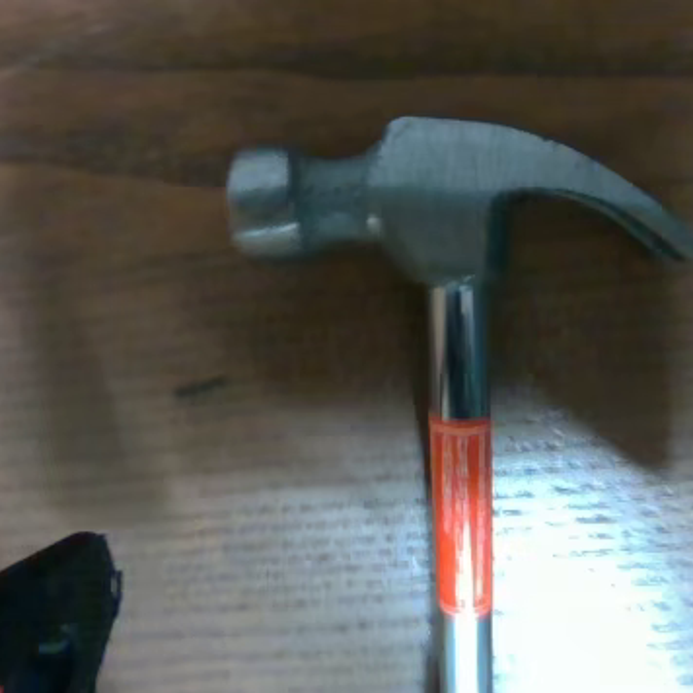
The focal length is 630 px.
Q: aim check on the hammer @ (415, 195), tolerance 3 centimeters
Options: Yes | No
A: No
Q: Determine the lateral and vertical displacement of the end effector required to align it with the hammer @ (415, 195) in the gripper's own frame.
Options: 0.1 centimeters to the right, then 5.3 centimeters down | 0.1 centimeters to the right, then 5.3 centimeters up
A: 0.1 centimeters to the right, then 5.3 centimeters up
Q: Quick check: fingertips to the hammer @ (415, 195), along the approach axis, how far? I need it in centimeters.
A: 1.6 centimeters
